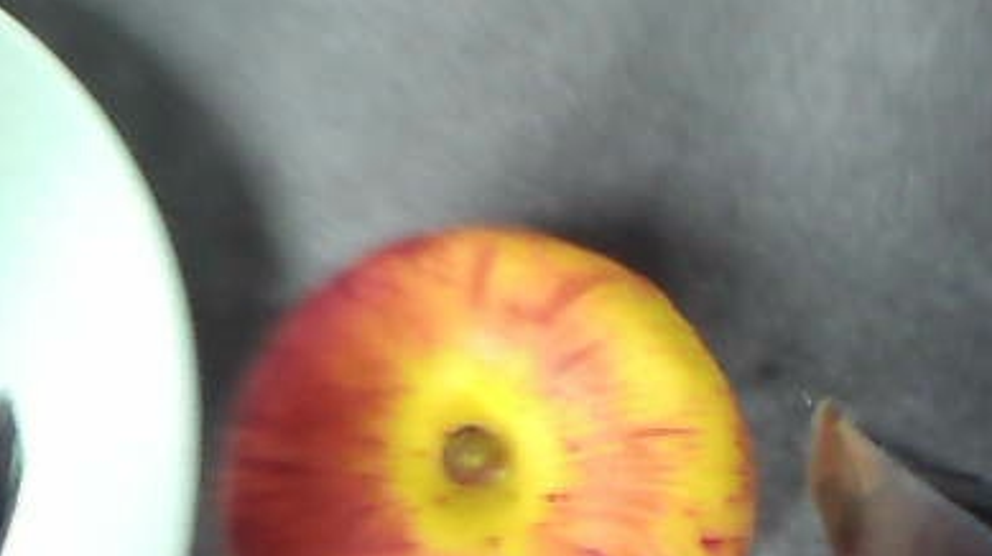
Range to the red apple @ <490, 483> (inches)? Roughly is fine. Roughly 5 inches from the viewpoint.
